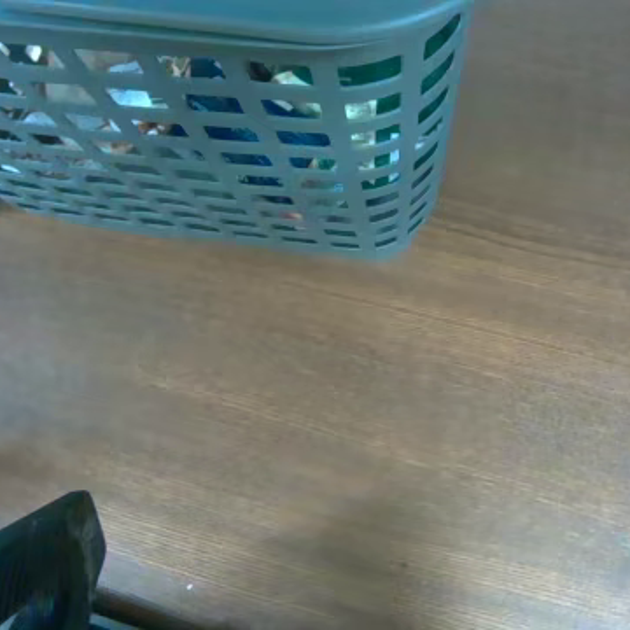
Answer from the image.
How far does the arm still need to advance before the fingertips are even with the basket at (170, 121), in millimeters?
Approx. 209 millimeters.
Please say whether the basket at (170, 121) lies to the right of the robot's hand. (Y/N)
N.
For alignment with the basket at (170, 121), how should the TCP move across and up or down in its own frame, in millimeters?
Left 103 millimeters and up 42 millimeters.
